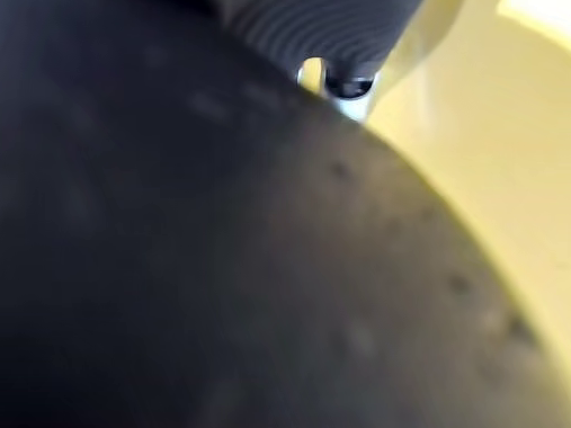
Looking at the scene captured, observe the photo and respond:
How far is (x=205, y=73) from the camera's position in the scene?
77 millimetres

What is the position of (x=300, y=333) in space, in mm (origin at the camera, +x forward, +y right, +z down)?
(62, 2, 21)

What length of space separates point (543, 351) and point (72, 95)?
0.389 ft

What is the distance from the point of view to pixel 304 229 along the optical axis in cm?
7.4

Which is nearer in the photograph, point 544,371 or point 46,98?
point 46,98

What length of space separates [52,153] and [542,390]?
0.364 feet

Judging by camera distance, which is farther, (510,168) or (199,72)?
(510,168)

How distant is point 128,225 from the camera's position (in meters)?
0.058

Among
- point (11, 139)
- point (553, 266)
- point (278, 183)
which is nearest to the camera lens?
point (11, 139)

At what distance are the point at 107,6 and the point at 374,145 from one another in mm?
68

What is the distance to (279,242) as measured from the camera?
0.070 meters

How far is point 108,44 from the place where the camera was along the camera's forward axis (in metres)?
0.068

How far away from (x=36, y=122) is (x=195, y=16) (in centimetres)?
4.3

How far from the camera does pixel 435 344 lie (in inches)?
2.96

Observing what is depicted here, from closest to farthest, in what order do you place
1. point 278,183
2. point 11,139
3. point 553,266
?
point 11,139, point 278,183, point 553,266

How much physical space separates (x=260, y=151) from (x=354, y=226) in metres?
0.026

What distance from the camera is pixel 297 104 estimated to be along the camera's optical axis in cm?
8.6

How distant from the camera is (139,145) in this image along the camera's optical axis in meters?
0.064

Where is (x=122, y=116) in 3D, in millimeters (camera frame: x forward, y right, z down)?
(64, -30, -18)

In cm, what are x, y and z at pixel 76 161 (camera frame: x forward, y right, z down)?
(5.8, -3.6, -0.9)

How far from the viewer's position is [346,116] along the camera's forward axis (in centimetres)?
9.7

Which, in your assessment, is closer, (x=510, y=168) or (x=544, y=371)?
(x=544, y=371)
